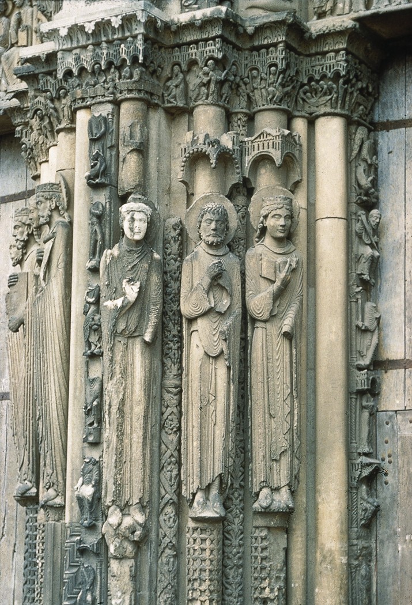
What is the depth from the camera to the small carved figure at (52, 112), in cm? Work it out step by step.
Opposite edges: (47, 91), (56, 128)
True size across the view ≈ 27.8 cm
Size in the image = √((56 - 47)² + (128 - 91)²) = 38 px
Focal length ≈ 1530 px
Depth = focal length · true size / size in the image = 1530 · 27.8 / 38 = 1119.3 cm
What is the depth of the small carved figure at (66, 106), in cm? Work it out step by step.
Opposite edges: (65, 89), (64, 127)
True size across the view ≈ 27.5 cm
Size in the image = √((65 - 64)² + (127 - 89)²) = 38 px
Depth = focal length · true size / size in the image = 1530 · 27.5 / 38 = 1107.2 cm
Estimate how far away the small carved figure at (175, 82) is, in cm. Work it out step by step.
Opposite edges: (174, 64), (175, 105)
True size across the view ≈ 28.2 cm
Size in the image = √((175 - 174)² + (105 - 64)²) = 41 px
Depth = focal length · true size / size in the image = 1530 · 28.2 / 41 = 1052.3 cm
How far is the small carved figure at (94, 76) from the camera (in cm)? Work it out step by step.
Opposite edges: (95, 64), (95, 86)
True size across the view ≈ 15.4 cm
Size in the image = 86 - 64 = 22 px
Depth = focal length · true size / size in the image = 1530 · 15.4 / 22 = 1071.0 cm
